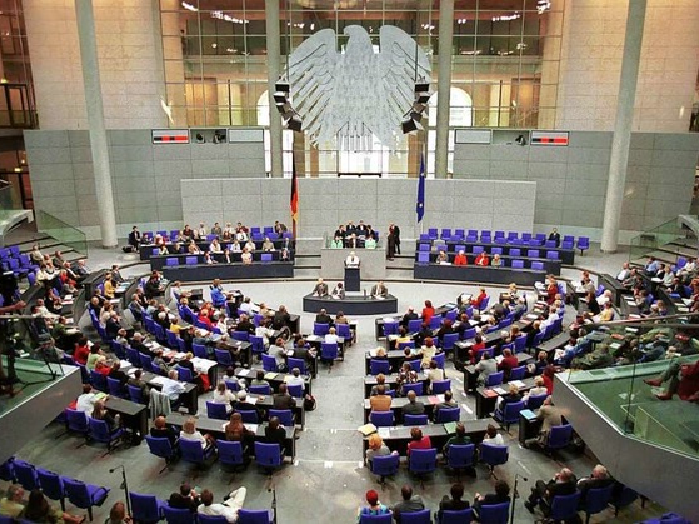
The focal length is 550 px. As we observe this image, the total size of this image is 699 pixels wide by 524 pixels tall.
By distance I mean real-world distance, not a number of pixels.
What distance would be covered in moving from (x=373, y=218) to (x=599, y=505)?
17631 millimetres

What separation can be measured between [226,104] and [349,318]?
14.5 m

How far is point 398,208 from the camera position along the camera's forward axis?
80.1 ft

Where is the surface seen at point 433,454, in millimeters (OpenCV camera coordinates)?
(1366, 3135, 8962)

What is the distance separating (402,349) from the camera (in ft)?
44.6

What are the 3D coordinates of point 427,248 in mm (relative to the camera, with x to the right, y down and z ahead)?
(3103, -551, 22010)

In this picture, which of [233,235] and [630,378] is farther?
[233,235]

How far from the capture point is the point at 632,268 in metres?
18.5

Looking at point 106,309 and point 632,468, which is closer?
point 632,468

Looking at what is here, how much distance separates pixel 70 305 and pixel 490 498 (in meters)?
12.9

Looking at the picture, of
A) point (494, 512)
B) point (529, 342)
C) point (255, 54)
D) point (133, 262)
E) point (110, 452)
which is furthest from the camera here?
point (255, 54)

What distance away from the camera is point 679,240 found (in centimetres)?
2086

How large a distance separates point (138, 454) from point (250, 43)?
20.9 metres

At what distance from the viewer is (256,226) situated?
24.8 meters

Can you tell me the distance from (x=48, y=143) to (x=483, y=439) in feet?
75.9

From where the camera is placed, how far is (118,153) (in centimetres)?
2512

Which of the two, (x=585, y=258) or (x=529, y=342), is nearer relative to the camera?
(x=529, y=342)

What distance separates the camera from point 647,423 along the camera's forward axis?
634 cm

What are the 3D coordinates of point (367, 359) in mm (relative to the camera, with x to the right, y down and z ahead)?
(412, 2277, 12892)

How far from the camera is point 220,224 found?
24.7 meters

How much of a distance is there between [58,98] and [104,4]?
15.1 feet

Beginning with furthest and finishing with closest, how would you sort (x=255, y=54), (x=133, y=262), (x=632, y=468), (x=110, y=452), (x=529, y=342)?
(x=255, y=54), (x=133, y=262), (x=529, y=342), (x=110, y=452), (x=632, y=468)

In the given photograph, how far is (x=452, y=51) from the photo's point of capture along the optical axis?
2460cm
